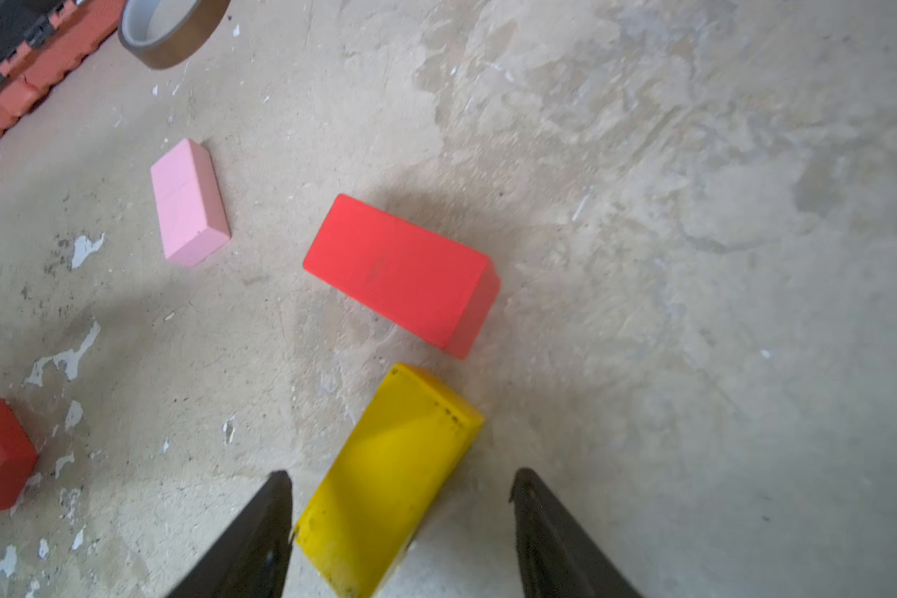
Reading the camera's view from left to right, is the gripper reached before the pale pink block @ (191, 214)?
no
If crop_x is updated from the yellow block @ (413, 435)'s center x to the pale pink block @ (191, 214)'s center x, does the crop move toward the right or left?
left
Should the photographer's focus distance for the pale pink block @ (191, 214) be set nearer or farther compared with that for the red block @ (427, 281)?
farther
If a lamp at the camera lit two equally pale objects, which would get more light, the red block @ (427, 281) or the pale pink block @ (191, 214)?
the red block
